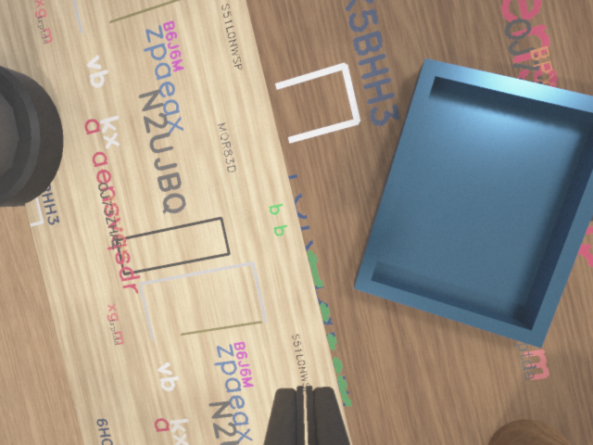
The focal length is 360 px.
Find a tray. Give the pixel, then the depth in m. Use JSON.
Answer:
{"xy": [484, 201], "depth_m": 0.194}

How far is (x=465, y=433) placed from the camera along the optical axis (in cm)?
20.8

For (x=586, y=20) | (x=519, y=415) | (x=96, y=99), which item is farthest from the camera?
(x=96, y=99)

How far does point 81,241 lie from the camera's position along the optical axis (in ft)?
0.780

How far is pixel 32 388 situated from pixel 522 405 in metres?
1.337

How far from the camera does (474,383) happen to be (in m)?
0.205

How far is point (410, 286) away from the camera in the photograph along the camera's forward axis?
0.667 ft

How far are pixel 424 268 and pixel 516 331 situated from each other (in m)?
0.053

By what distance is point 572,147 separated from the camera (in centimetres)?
18.5

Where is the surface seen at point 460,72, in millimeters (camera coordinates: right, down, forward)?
(80, -73, 177)

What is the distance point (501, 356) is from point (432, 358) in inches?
1.45

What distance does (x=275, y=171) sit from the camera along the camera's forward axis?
21.4 centimetres

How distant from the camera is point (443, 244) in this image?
0.651 feet

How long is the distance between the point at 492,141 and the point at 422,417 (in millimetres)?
160

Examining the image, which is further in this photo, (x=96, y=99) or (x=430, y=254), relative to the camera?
(x=96, y=99)

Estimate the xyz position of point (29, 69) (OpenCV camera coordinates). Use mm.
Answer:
(-172, -99, 234)

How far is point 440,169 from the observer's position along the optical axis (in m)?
0.196
